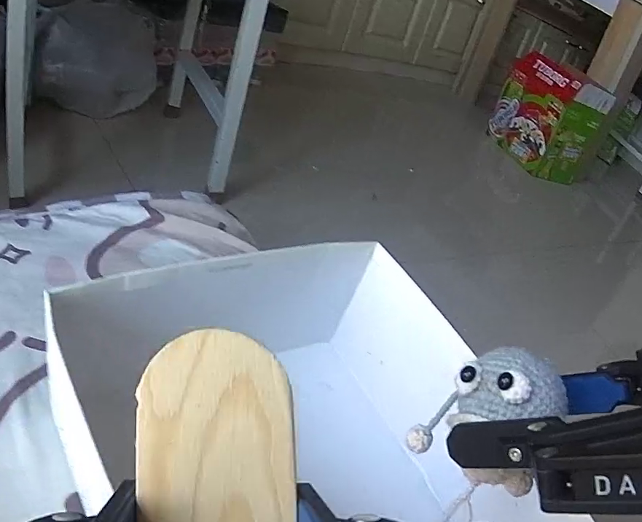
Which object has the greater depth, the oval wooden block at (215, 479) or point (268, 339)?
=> Comparing how far the oval wooden block at (215, 479) and point (268, 339) are from the camera, the farther is point (268, 339).
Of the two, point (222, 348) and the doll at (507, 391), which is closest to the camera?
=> Looking at point (222, 348) and the doll at (507, 391), the camera sits closer to point (222, 348).
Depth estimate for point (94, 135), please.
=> Point (94, 135) is at a depth of 103 cm.
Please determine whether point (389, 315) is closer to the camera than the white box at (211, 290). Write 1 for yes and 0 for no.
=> 0
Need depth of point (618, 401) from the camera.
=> Point (618, 401) lies at roughly 21 cm from the camera.
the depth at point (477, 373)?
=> Point (477, 373) has a depth from the camera of 21 cm.
